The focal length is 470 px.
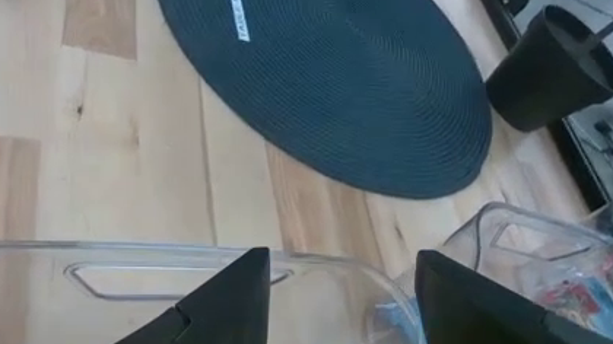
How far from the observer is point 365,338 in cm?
29.3

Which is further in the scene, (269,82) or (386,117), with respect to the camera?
(386,117)

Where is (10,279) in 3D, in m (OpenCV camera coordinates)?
(-0.136, 0.049, 0.214)

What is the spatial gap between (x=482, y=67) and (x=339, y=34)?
0.219 m

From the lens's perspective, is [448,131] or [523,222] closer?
[523,222]

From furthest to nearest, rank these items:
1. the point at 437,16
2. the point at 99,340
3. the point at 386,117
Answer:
the point at 437,16 → the point at 386,117 → the point at 99,340

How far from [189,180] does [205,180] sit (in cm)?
1.1

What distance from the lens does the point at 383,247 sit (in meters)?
0.342

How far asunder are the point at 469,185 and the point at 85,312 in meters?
0.336

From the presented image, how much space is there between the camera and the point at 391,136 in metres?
0.411

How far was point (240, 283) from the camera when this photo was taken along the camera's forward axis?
8.4cm

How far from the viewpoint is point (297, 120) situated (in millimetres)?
364

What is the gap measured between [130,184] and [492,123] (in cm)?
39.5

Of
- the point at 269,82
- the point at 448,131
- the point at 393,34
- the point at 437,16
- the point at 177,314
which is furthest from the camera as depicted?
the point at 437,16

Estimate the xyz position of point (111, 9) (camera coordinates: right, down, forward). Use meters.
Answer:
(-0.135, -0.113, 0.330)

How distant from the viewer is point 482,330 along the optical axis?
0.246ft

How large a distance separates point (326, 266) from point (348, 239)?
30mm

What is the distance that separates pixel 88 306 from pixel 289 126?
0.619 feet

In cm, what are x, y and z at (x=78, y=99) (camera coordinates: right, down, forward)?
(-13.5, -4.3, 28.0)

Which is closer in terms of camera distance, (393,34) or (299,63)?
(299,63)

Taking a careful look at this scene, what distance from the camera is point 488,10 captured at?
679 mm

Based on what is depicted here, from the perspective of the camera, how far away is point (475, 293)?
81mm

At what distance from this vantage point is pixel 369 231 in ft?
1.127
